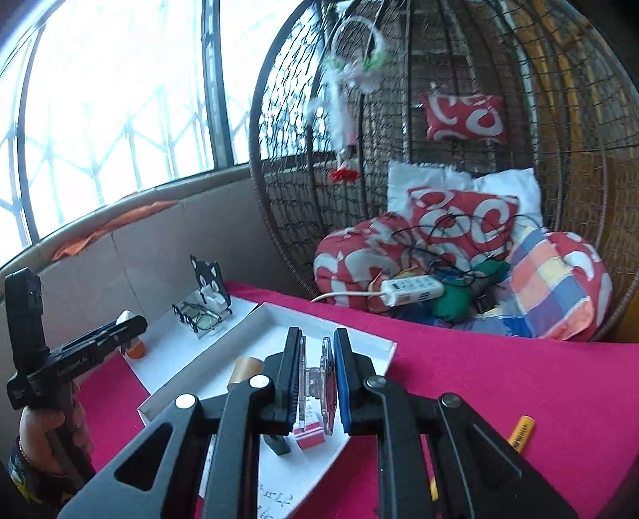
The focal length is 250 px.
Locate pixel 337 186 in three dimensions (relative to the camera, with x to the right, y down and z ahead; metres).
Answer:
(0.066, -0.264, 0.748)

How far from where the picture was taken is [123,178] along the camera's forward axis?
0.533 meters

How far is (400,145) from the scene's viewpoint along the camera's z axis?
2.680 ft

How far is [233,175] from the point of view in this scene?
68.1 cm

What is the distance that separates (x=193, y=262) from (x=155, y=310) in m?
0.157

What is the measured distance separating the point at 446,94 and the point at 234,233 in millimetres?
879

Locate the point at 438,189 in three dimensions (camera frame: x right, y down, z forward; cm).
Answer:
(39.8, -26.4, 70.5)

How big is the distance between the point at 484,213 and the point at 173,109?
107.4 cm

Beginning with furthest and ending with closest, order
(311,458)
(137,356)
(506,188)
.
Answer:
(506,188)
(137,356)
(311,458)

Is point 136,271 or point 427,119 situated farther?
point 427,119

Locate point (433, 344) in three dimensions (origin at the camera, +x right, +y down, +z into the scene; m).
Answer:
(0.187, 0.119, 0.353)

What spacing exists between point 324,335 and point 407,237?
432 millimetres

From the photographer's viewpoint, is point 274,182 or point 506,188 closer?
point 274,182

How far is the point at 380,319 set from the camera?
0.432 meters

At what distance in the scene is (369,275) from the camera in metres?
0.497

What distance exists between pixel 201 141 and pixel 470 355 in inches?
38.50

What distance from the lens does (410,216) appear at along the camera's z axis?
739mm

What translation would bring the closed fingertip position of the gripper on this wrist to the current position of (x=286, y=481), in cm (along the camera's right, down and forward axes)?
(-3.4, 19.8, 6.9)

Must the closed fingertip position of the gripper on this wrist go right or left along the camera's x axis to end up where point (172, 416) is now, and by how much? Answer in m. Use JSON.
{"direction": "left", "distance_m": 0.046}

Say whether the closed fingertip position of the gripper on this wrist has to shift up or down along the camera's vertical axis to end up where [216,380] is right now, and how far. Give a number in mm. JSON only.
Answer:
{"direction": "down", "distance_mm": 139}

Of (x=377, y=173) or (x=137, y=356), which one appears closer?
(x=137, y=356)

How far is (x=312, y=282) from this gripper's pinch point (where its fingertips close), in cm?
41.1

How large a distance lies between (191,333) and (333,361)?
1.462 ft

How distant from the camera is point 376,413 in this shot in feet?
0.223

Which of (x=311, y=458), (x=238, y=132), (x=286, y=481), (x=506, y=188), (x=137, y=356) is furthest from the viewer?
(x=238, y=132)

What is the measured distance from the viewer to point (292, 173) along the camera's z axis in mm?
624

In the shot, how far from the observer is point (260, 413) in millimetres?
69
